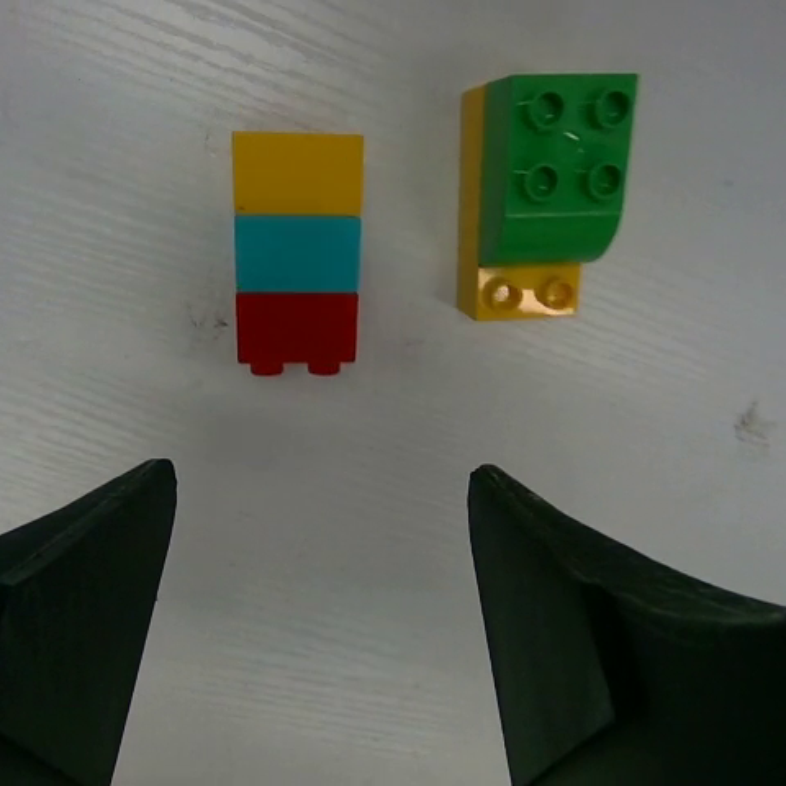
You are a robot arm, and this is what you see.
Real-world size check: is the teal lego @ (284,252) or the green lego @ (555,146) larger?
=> the green lego
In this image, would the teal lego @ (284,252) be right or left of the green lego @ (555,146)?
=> left
